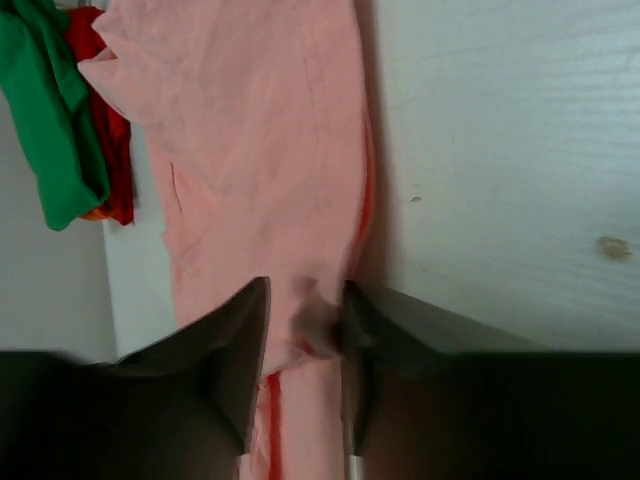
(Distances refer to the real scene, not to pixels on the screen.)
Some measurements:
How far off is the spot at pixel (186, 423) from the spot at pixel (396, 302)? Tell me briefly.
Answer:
Just about 9.0cm.
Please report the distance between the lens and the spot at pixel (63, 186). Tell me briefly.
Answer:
Estimated at 42.3cm.
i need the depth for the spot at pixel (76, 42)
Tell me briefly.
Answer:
Approximately 39.7cm.
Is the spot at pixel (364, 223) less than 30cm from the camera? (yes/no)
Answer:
yes
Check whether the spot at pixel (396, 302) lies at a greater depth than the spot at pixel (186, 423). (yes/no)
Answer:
yes
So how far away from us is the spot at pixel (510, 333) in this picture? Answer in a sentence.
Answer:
The camera is 10.6cm from the spot at pixel (510, 333).
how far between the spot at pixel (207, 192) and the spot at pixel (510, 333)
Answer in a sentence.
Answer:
They're about 18.6cm apart.
